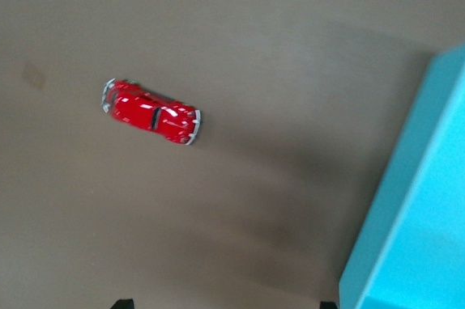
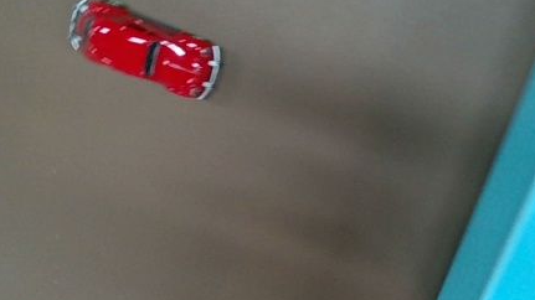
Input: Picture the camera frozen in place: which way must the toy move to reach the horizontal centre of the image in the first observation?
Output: right
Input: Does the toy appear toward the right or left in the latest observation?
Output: left
